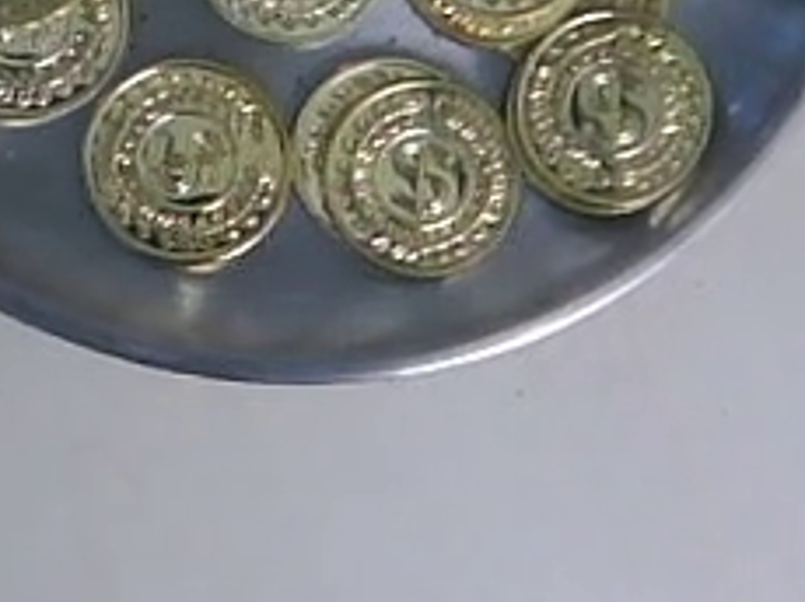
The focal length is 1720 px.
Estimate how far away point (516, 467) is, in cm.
31.3
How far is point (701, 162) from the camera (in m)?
0.301
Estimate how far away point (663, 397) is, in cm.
31.6
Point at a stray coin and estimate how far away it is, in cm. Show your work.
Pixel: (187, 166)
Edges: (185, 61), (185, 267)
Span in pixels = 267 − 61 = 206 px
Real span ≈ 3.5 cm
Distance from the camera = focal length × real span ÷ span in pixels = 1720 × 3.5 ÷ 206 = 29.2 cm
